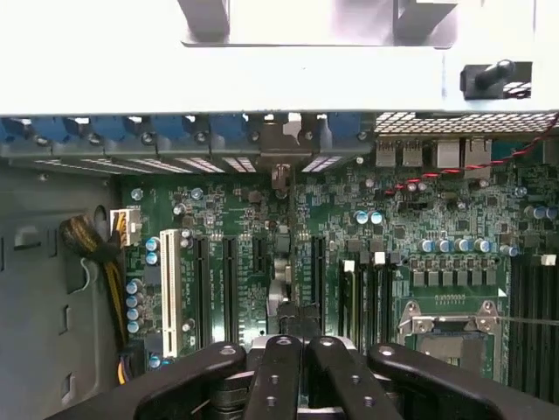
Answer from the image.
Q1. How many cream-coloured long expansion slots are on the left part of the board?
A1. There is one cream-coloured long slot.

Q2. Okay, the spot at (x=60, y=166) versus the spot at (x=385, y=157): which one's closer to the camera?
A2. The spot at (x=60, y=166).

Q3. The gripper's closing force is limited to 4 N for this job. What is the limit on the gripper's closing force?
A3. 4 N

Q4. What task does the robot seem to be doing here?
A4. Working inside an open computer

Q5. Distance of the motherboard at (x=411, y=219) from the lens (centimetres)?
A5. 24.3 cm.

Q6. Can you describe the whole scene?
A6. A black gripper reaches in from the bottom of the view over an open metal computer case. Inside is a green circuit board with slots, capacitors and a metal-framed socket area on the right. A bundle of black and yellow wires sits at the left, and a row of blue pieces lines the case edge above the board.

